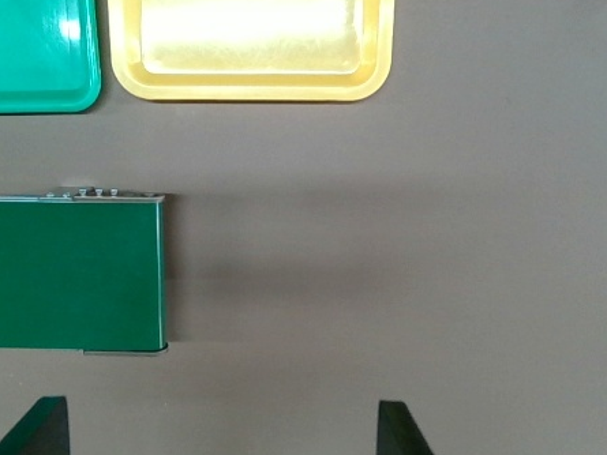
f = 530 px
[request] Is the spot at pixel (82, 439) less than 1100mm from the camera? Reply YES or NO.
[reply] YES
[request] Estimate the camera's range to the spot at pixel (562, 259). No need to be exact.
[reply] 594mm
[request] The spot at pixel (606, 278) is how far from the spot at pixel (562, 259)? No need to be exact.
[reply] 56mm
[request] what depth is the spot at pixel (8, 126) at
No need to be exact.
[reply] 515mm
[request] Give an estimate of the distance between the spot at pixel (8, 126) and the spot at pixel (195, 18). No need to be exact.
[reply] 220mm
